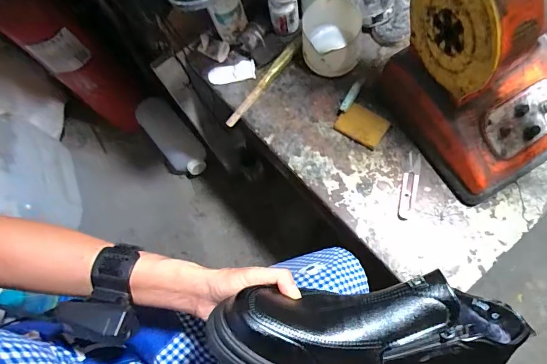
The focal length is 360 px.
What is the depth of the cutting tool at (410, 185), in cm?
51.5
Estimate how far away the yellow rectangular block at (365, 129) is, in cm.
53.2
